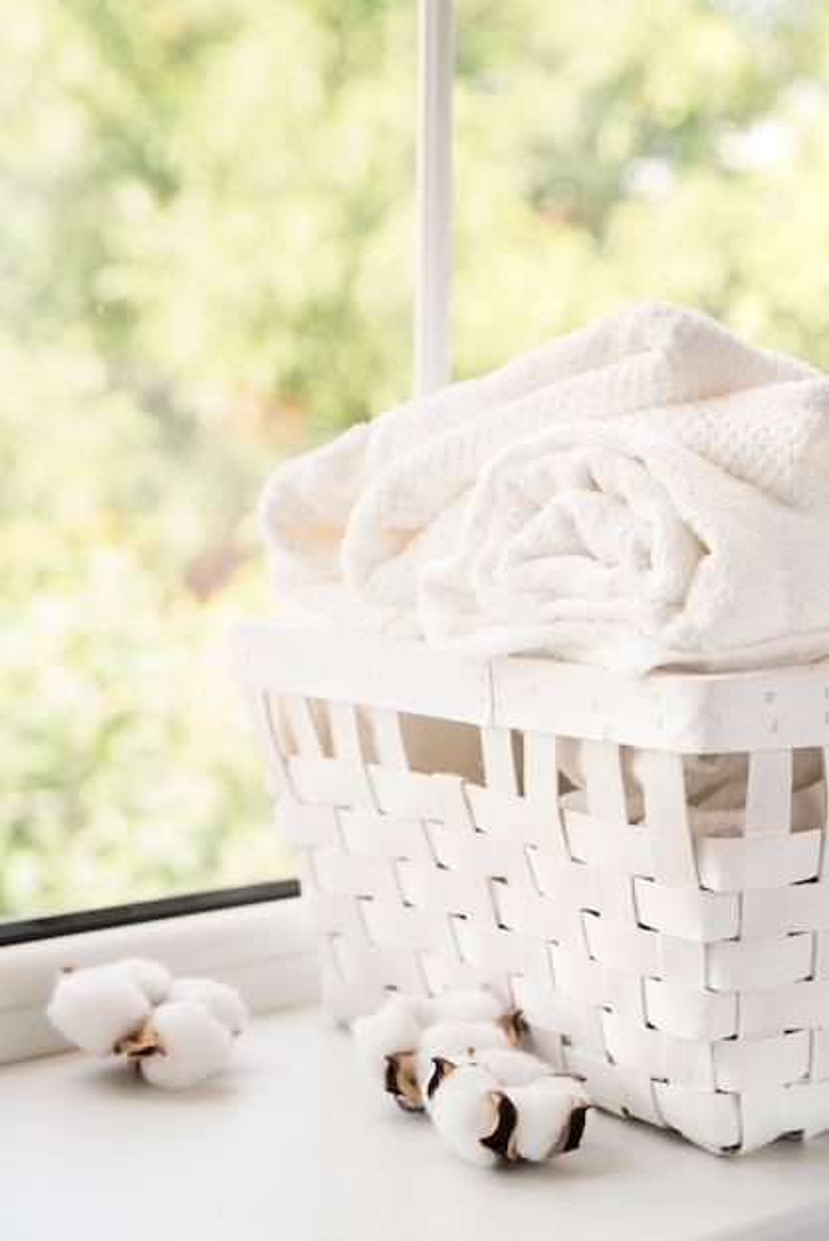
[request] Need depth of the folded white towel at (451, 443) from the camera. (in cm) Answer in JSON.
[reply] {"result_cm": 113}
[request] Depth to point (199, 8), please. (in cm) Answer in JSON.
[reply] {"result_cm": 153}
[request] In this picture, how far from the camera is the cotton boll at (98, 1008)? (in cm) Answer in JSON.
[reply] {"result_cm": 118}
[request] How far into the scene is point (514, 700), counting from the camera? (in cm) Answer in JSON.
[reply] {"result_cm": 109}
[request] What distance separates point (617, 716) from the camera? (in cm) Answer in JSON.
[reply] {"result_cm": 103}
[request] Please tell me the depth of point (689, 419) as seen from the camera. (in cm) Answer in JSON.
[reply] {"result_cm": 107}
[request] How far is the cotton boll at (98, 1008) to the folded white towel at (451, 443)? (in cm) Answer in JSON.
[reply] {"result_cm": 33}
[request] Tell me the distance between point (199, 8) and point (514, 700). (in cm) Answer in JSON.
[reply] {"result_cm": 64}
